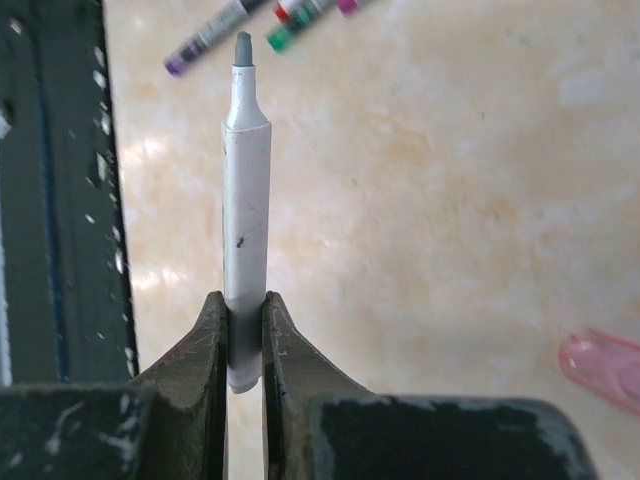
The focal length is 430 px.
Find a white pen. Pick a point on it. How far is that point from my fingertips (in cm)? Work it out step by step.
Where the fingertips would meet: at (249, 302), depth ≈ 14.9 cm
White pen: at (247, 129), depth ≈ 9.7 cm
Forward = object depth - fingertip depth = 9.7 - 14.9 = -5.2 cm
Right of the fingertips ≈ 0.1 cm
Down from the fingertips ≈ -4.6 cm
Straight-line distance = √(forward² + right² + down²) = √((-5.2)² + 0.1² + (-4.6)²) = 6.9 cm
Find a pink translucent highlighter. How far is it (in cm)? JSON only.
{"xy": [633, 374], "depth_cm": 14.9}
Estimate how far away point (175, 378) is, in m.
0.078
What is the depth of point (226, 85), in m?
0.247
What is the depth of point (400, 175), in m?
0.200
